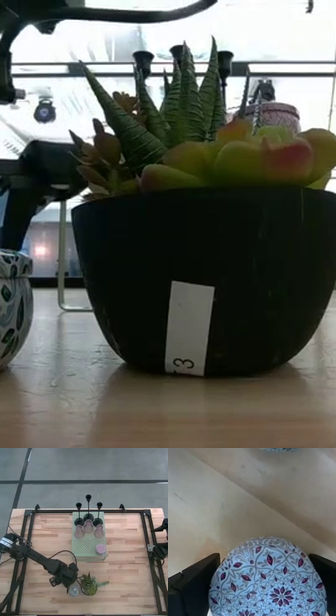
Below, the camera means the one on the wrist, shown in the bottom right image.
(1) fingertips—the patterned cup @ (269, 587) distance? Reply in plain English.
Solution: Distance from the claw tips to the patterned cup @ (269, 587) is estimated at 3.6 cm.
